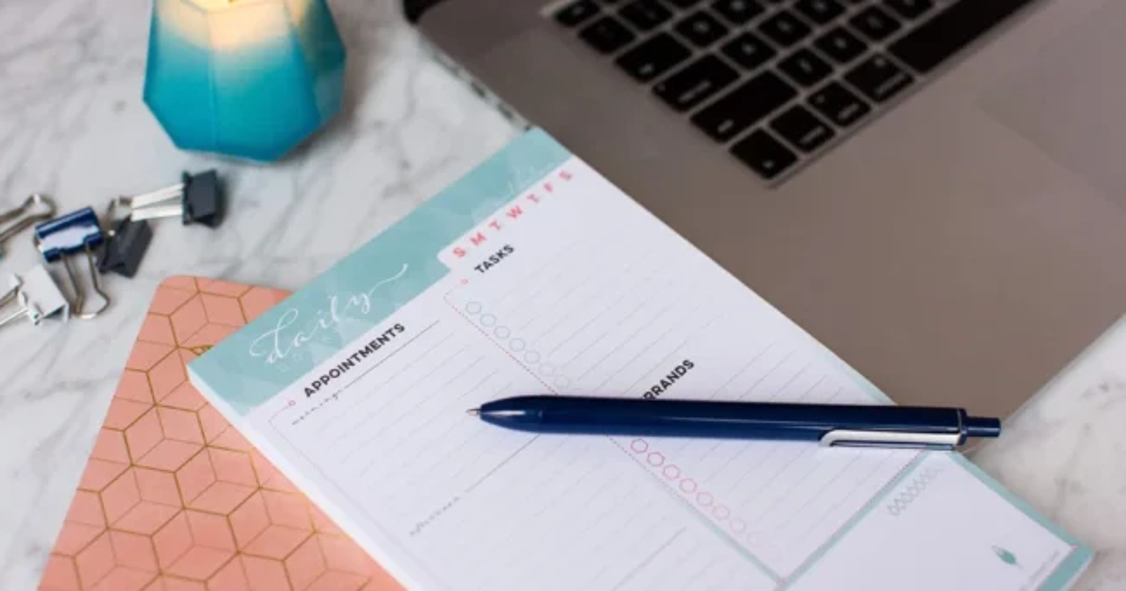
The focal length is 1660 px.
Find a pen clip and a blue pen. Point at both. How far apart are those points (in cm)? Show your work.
Pen clip: pixel (889, 439), depth ≈ 46.7 cm
Blue pen: pixel (738, 422), depth ≈ 46.5 cm
Offset in the image plane ≈ 4.3 cm
Depth offset = 46.7 − 46.5 = 0.2 cm
Total distance = √(offset in the image plane² + depth offset²) = √(4.3² + 0.2²) = 4.3 cm
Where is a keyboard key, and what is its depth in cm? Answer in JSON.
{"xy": [744, 106], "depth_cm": 56.1}
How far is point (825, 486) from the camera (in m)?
0.464
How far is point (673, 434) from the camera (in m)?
0.466
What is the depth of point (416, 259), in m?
0.509
